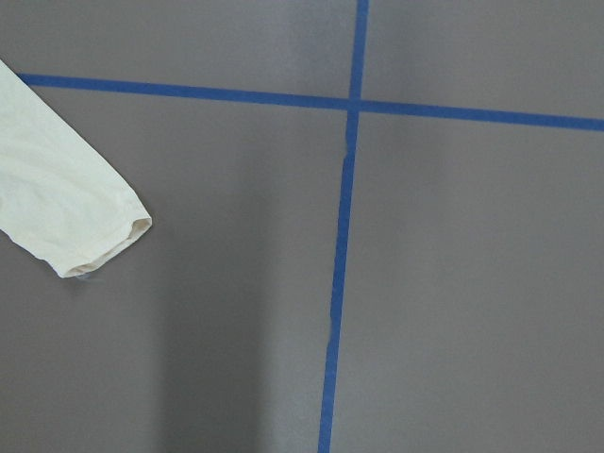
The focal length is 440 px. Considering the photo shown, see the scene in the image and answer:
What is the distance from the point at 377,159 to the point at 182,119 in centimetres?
17.1

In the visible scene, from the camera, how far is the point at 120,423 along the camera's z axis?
36.8 centimetres

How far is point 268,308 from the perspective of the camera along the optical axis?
1.211 feet

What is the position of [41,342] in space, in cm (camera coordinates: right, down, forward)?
(-22.4, 10.0, 37.3)

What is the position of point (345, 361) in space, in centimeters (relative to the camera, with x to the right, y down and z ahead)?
(3.6, 11.5, 36.6)

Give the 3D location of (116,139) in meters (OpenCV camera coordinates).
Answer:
(-0.162, -0.075, 0.379)

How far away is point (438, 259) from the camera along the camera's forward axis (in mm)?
367

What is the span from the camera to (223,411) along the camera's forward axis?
1.203 feet

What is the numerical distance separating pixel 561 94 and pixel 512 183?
8.7 cm

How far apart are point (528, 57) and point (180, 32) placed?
11.83 inches

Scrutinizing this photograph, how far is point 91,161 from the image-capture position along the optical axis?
1.237ft

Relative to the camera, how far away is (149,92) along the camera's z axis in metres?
0.379

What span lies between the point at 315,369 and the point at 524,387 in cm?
17.4

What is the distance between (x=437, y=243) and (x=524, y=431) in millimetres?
170

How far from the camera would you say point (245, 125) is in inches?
14.79

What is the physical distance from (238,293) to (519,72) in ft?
0.999

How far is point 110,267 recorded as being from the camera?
375 mm

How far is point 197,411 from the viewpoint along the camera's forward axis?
36.7 cm
